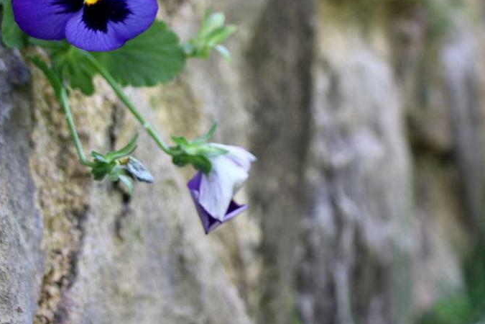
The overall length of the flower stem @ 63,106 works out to 5 cm.
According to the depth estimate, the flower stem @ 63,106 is 48 cm from the camera.
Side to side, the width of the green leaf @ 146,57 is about 2 cm.
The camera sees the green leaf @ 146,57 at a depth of 50 cm.
